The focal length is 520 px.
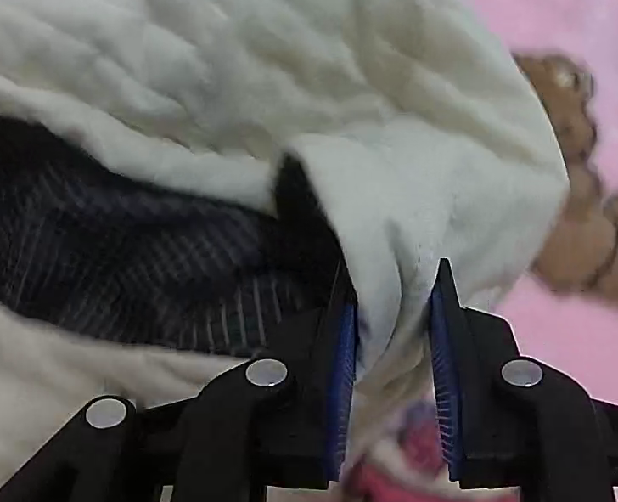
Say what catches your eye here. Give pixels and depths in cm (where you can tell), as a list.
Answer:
- cream quilted jacket (242, 70)
- bear (598, 189): 28.7 cm

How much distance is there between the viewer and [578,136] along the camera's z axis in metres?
0.31

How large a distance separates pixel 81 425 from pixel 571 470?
7.3cm

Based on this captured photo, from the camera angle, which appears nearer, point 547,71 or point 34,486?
point 34,486

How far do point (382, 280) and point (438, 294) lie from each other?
1.2 cm

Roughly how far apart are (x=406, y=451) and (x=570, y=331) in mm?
105

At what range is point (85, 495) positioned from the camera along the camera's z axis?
6.5cm

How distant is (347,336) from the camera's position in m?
0.10

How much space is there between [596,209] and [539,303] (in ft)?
0.26

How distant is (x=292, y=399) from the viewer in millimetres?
84

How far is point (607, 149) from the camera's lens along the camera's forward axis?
30.4 centimetres

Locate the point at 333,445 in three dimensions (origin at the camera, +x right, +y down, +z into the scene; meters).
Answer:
(0.003, 0.031, 0.078)

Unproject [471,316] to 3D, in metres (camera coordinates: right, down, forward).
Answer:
(0.031, 0.013, 0.099)

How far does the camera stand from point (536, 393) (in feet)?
0.25

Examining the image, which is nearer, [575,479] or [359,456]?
[575,479]

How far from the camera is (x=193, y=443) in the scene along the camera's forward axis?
2.86 inches

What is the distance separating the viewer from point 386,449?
0.22 m
